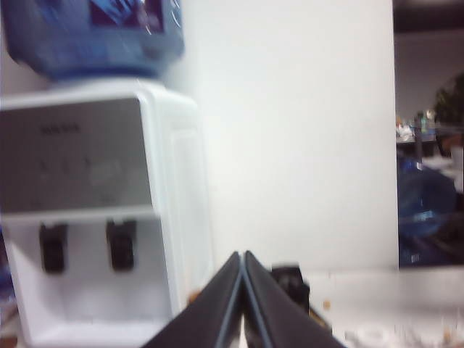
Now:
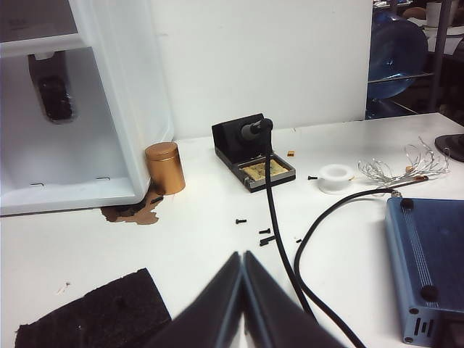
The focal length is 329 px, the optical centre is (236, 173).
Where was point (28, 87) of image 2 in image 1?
[101, 240]
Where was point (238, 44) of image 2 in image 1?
[275, 197]
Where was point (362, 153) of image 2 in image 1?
[398, 309]
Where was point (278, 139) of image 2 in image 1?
[314, 287]
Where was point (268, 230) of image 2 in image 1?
out of view
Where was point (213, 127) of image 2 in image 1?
hidden
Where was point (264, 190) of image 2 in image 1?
out of view
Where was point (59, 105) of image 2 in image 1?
[124, 260]
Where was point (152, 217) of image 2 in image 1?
out of view
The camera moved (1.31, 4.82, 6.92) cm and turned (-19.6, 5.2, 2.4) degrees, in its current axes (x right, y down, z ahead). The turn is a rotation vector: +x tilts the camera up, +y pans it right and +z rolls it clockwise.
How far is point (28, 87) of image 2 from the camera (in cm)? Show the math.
Same point in image 1: (101, 240)
Lens distortion: small
Corrected for the turn = (101, 240) rotated by (19.6, -5.2, -2.4) degrees = (67, 133)
Parallax in y = 133 - 87 = 46 px
Pixels from centre = 133 - 173 = -40 px
Depth = (focal length × move down - pixels from centre × move ahead) / parallax = (329 × 4.82 - (-40) × 6.92) / 46 = (1585.78 - (-276.8)) / 46 = 1862.58 / 46 = 40.5 cm
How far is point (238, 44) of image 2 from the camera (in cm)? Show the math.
Same point in image 1: (275, 197)
Lens distortion: small
Corrected for the turn = (275, 197) rotated by (19.6, -5.2, -2.4) degrees = (244, 81)
Parallax in y = 81 - 44 = 37 px
Pixels from centre = 81 - 173 = -92 px
Depth = (focal length × move down - pixels from centre × move ahead) / parallax = (329 × 4.82 - (-92) × 6.92) / 37 = (1585.78 - (-636.64)) / 37 = 2222.42 / 37 = 60.1 cm
